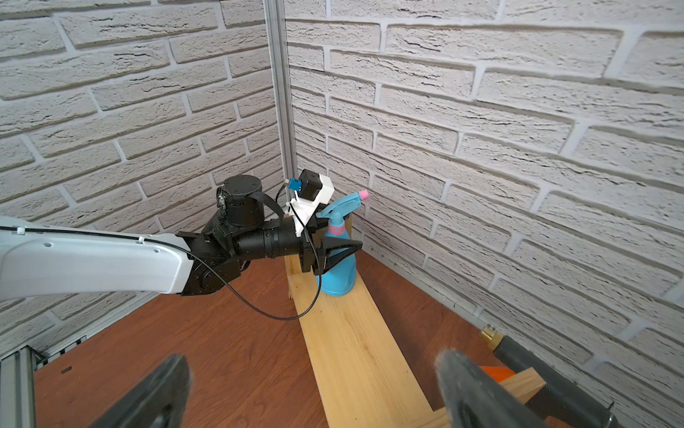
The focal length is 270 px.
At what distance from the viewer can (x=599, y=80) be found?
1.136 feet

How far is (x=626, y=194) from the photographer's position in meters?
0.377

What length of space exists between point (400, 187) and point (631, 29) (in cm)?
36.6

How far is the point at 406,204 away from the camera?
62.0 centimetres

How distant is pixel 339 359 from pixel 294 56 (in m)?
0.637

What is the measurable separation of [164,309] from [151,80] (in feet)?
1.521

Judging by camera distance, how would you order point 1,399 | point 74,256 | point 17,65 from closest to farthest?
point 74,256 → point 17,65 → point 1,399

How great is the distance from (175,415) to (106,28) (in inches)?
23.51

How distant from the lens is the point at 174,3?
1.553 ft

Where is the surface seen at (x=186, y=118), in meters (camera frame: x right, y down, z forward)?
(-0.351, -0.200, 0.568)

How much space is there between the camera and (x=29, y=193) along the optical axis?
1.364 feet

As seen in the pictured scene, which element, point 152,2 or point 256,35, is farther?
point 256,35

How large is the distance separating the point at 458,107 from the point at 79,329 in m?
0.916

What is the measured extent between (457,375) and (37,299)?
2.557 feet

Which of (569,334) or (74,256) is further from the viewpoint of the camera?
(569,334)

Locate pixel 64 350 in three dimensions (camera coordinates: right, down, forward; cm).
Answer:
(-61.0, 28.1, 52.1)

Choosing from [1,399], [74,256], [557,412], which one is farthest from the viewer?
[1,399]

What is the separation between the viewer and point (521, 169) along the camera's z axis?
0.440m

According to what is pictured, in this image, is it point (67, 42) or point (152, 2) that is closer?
point (67, 42)

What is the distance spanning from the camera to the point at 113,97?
0.455m

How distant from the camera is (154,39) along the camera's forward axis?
471mm

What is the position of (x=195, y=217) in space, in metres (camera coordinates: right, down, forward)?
(-0.396, 0.009, 0.678)

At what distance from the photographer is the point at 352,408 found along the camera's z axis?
0.391 meters
